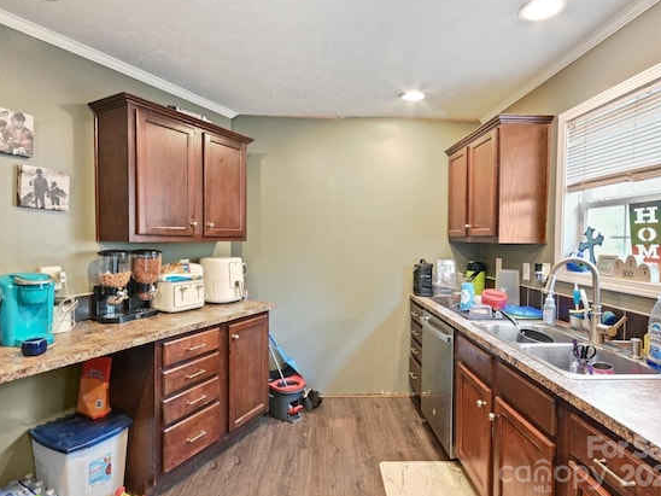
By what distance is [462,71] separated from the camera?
2.40 meters

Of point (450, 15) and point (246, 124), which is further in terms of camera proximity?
point (246, 124)

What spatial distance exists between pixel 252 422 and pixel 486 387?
1.75 meters

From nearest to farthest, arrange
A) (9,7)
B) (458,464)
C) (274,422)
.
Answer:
(9,7) → (458,464) → (274,422)

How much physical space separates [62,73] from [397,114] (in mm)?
2435

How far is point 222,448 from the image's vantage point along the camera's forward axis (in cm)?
245

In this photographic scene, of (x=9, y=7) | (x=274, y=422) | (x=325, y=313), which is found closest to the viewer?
(x=9, y=7)

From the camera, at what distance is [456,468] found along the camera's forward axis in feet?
7.49

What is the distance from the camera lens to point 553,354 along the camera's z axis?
175 centimetres

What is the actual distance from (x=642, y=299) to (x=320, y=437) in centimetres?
213

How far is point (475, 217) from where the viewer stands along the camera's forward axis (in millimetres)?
2777

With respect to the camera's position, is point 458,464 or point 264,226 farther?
point 264,226

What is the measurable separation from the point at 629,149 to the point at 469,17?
1.04 meters

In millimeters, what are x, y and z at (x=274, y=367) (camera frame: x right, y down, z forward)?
(-514, 1088, 3263)

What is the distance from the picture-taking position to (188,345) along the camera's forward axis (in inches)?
82.8

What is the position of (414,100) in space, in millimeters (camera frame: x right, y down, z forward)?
(667, -1175, 2889)

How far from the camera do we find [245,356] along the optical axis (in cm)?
255

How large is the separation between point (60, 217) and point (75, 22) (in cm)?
105

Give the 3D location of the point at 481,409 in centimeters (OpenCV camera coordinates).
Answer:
(79, 84, 188)

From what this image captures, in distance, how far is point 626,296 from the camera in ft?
5.80

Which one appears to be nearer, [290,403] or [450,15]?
[450,15]

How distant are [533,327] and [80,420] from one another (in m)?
2.56

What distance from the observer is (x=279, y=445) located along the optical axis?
8.27 ft
